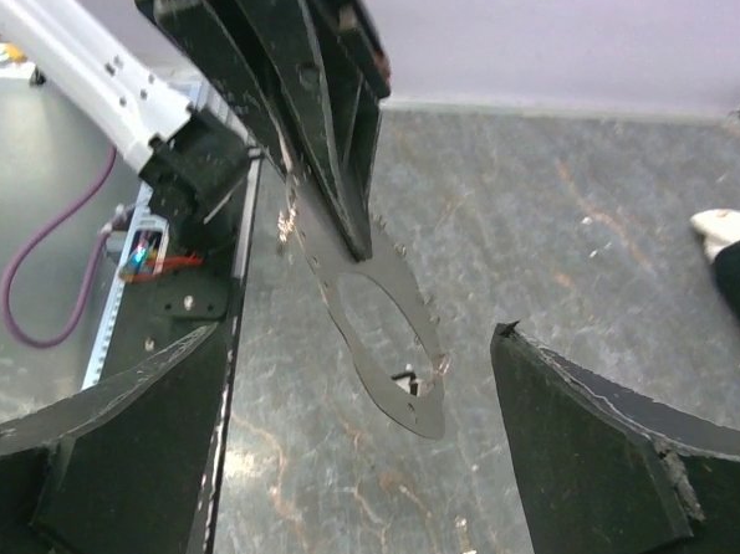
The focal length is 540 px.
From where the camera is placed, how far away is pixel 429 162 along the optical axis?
2.166 ft

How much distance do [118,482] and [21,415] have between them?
455 mm

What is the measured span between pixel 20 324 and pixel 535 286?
20.01 inches

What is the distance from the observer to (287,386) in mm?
485

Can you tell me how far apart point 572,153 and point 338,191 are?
0.552 meters

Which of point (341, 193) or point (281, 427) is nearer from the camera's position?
point (341, 193)

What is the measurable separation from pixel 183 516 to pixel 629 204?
25.73 inches

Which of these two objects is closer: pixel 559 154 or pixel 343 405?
pixel 343 405

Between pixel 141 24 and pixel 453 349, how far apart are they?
57.4 centimetres

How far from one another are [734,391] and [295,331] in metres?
0.426

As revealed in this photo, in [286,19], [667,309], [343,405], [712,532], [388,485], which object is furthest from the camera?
[667,309]

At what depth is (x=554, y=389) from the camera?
0.100m

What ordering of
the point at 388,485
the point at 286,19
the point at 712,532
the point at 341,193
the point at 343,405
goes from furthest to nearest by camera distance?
the point at 343,405 → the point at 388,485 → the point at 341,193 → the point at 286,19 → the point at 712,532

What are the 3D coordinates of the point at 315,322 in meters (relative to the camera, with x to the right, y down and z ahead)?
(-0.054, 0.044, 0.524)

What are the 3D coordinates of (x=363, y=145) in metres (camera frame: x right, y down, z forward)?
(-0.003, -0.062, 0.254)

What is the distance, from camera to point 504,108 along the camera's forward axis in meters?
0.727

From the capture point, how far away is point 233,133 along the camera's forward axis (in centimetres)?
46.8

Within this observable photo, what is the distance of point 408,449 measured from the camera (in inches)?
18.25

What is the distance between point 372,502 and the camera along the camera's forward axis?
0.436 meters

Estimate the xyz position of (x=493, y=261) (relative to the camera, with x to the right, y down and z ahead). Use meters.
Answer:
(0.133, -0.017, 0.582)

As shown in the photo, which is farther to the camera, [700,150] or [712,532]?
[700,150]

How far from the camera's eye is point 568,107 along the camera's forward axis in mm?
740

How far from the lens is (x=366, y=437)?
46.6 centimetres
